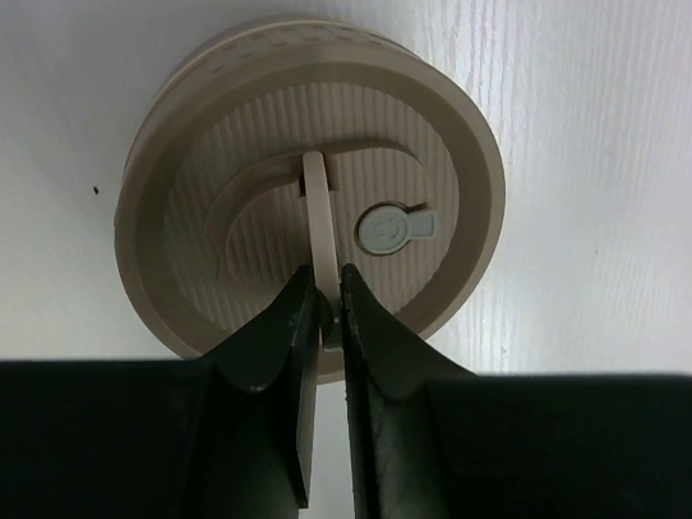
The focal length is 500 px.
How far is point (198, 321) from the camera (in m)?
0.153
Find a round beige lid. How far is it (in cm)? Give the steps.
Location: (211, 211)
Opposite edges: (121, 197), (501, 165)
Apparent size = √((501 − 121)² + (197 − 165)²) = 381 px
True size ≈ 10.7 cm
Depth = focal length × true size ÷ apparent size = 500 × 10.7 ÷ 381 = 14.0 cm
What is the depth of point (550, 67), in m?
0.204
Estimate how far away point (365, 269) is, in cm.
15.5
